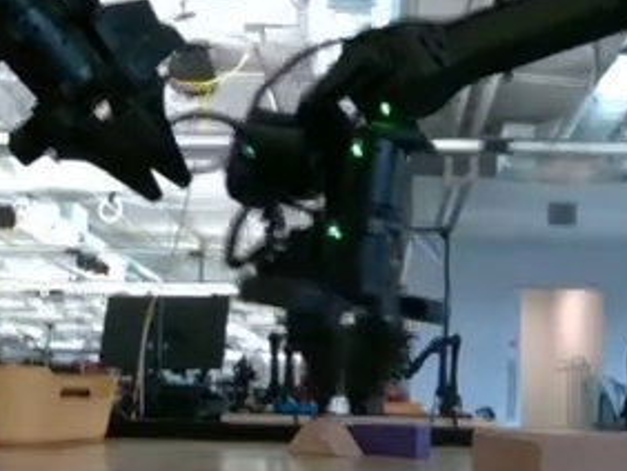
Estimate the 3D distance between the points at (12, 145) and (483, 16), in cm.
36.2
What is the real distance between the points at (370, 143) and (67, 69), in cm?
20.6
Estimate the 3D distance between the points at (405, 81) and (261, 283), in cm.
17.5
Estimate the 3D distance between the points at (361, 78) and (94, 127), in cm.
20.5
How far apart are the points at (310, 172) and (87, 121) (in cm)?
17.2
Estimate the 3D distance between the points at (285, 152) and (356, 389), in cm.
18.6
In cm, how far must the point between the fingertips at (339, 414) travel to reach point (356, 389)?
2.7
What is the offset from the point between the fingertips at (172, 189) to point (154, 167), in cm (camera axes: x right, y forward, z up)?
-0.3, -3.7, 0.8
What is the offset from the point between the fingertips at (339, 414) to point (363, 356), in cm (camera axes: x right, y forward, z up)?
1.8, 1.7, 4.3
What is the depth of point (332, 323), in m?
0.497
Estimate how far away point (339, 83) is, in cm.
50.4
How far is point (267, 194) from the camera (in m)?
0.549
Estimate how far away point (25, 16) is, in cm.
46.2
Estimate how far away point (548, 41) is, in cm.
49.0
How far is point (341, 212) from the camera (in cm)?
51.5
